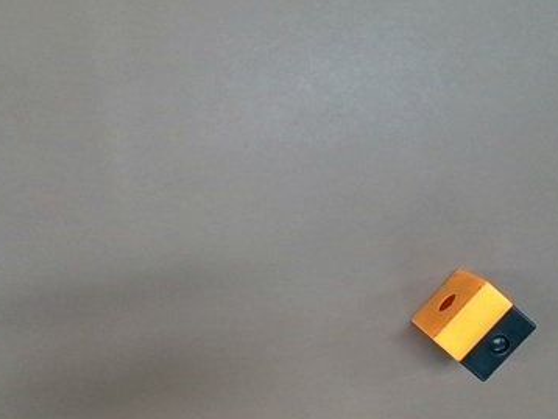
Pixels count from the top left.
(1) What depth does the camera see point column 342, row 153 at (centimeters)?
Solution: approximately 60.1 centimeters
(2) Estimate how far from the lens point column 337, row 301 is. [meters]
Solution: approximately 0.613 meters
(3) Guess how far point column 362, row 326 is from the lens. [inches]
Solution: approximately 24.3 inches
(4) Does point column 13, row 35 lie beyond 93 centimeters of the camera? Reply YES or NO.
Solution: NO
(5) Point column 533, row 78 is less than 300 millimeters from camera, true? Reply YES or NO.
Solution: NO
